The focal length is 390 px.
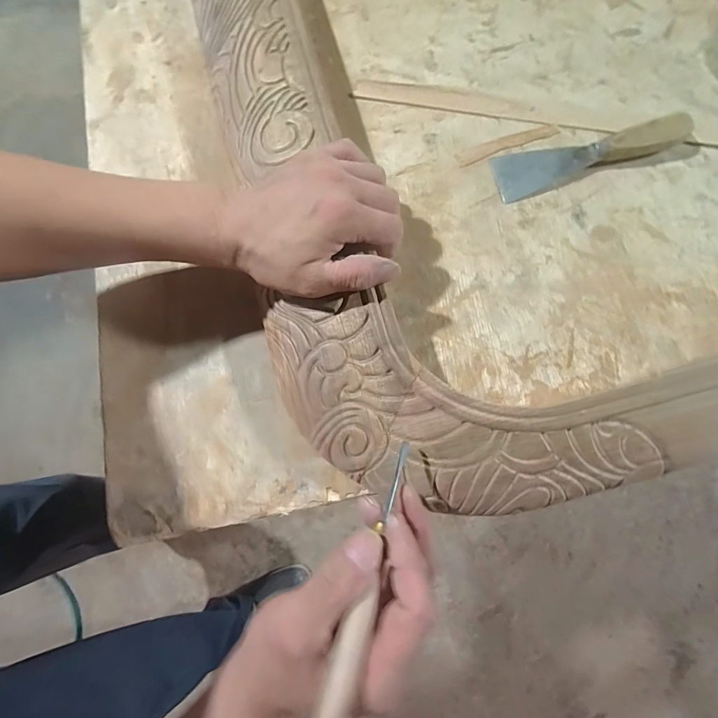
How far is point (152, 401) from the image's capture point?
315 millimetres

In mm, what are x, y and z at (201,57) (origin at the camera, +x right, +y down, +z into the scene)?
(-156, -299, 387)

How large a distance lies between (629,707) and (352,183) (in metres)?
1.477

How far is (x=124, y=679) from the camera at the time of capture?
622 millimetres

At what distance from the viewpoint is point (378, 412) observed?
26.9 cm

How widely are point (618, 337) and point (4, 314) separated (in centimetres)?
164.4

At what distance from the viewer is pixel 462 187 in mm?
348

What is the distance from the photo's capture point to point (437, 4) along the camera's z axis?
0.396 metres

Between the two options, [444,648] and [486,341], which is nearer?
[486,341]

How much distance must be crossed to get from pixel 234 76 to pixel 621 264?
377 mm

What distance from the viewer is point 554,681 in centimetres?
103.6

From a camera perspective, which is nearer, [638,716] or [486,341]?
[486,341]

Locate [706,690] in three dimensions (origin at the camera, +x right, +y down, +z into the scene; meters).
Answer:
(0.916, 0.873, 1.030)

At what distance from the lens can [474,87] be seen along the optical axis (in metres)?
0.372

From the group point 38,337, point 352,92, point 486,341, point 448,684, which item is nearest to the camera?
point 486,341

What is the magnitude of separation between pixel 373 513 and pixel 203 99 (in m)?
0.401

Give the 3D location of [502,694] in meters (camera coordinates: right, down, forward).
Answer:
(0.387, 0.907, 1.057)

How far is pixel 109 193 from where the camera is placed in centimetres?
24.8

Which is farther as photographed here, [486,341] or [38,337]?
[38,337]

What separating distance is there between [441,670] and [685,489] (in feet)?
2.857

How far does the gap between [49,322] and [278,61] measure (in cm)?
132.8

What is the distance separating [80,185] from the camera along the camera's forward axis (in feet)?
0.794

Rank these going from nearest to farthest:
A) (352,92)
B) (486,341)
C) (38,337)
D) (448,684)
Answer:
(486,341) < (352,92) < (448,684) < (38,337)
